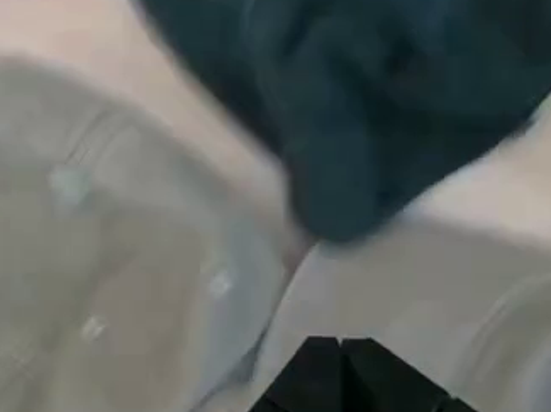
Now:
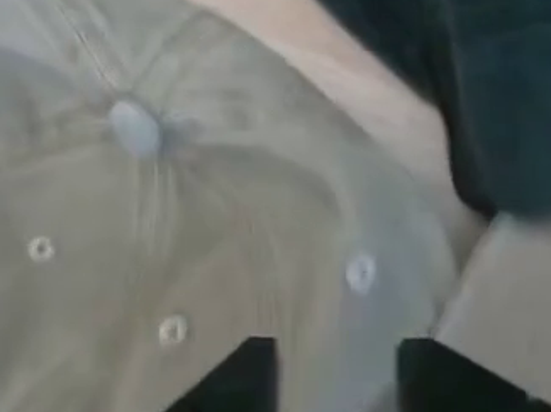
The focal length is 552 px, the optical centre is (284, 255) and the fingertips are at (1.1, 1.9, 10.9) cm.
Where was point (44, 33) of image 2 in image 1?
out of view
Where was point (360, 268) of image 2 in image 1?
[222, 282]
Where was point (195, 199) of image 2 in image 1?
[108, 236]
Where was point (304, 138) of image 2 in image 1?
[185, 196]
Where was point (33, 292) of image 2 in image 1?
out of view
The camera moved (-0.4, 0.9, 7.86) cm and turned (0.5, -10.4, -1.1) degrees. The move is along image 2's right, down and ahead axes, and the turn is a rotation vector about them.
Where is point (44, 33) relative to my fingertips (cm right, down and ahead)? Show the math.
Match in image 1: out of view, so can't triangulate
Depth ≈ 15.6 cm
Right of the camera = (x − centre x) × depth ÷ focal length = (44 − 284) × 15.6 ÷ 552 = -6.8 cm
Down from the camera = (y − centre y) × depth ÷ focal length = (33 − 255) × 15.6 ÷ 552 = -6.3 cm
From the fingertips = (right, down, depth) − fingertips = (-6.8, -6.3, 15.6) − (1.1, 1.9, 10.9) = (-7.9, -8.2, 4.7) cm
If I closed now, would that point be between the fingertips? no
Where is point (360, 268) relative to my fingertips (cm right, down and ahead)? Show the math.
Match in image 1: (222, 282)
Lens distortion: small
Corrected for the turn = (222, 282) rotated by (-0.5, 10.4, 1.1) degrees = (322, 286)
Parallax in x = 322 − 360 = -38 px
Pixels from centre = 322 − 284 = 38 px
Depth = (focal length × move right − pixels from centre × move ahead) ÷ parallax = (552 × (-0.4) − 38 × 7.86) ÷ (-38) = (-220.8 − 298.68) ÷ (-38) = -519.48 ÷ (-38) = 13.7 cm
Right of the camera = (x − centre x) × depth ÷ focal length = (360 − 284) × 13.7 ÷ 552 = 1.9 cm
Down from the camera = (y − centre y) × depth ÷ focal length = (268 − 255) × 13.7 ÷ 552 = 0.3 cm
From the fingertips = (right, down, depth) − fingertips = (1.9, 0.3, 13.7) − (1.1, 1.9, 10.9) = (0.8, -1.6, 2.8) cm
If I closed now, would that point be between the fingertips? no
